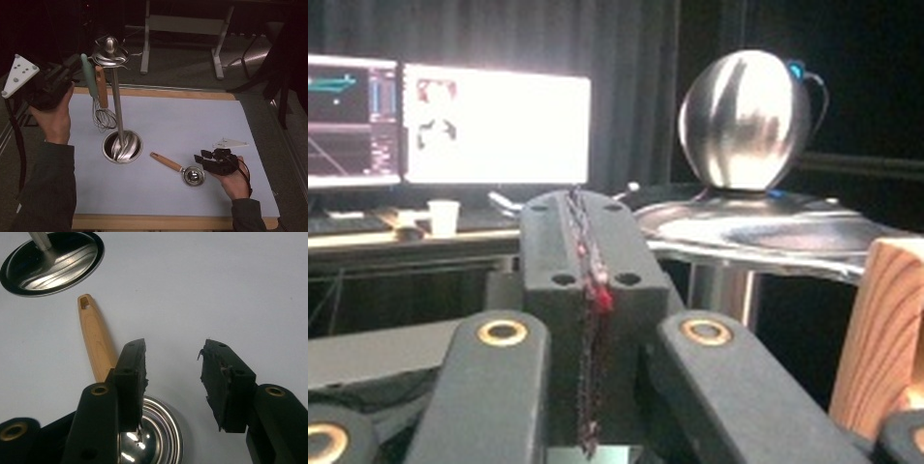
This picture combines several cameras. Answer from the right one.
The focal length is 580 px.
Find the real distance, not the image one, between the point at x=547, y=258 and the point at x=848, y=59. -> 143.1 cm
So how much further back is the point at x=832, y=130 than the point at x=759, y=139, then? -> 126.9 cm
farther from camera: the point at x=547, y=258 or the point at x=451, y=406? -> the point at x=547, y=258
